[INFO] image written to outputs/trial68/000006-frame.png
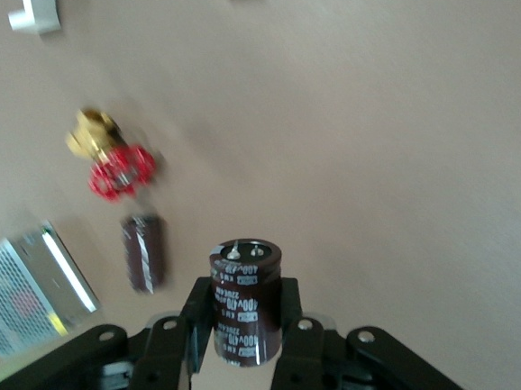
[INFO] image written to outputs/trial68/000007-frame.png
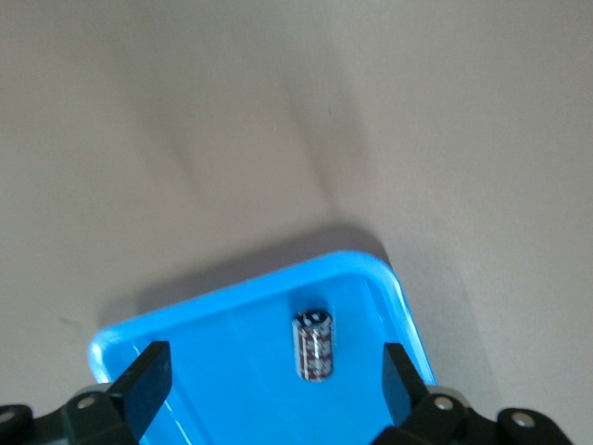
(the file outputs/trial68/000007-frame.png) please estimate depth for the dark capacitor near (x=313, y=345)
It's about 10.3 inches away.

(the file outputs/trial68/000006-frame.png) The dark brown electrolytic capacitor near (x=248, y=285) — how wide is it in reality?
Looks like 1.1 inches.

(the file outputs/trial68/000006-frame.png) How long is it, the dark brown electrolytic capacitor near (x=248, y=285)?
Looks like 2.0 inches.

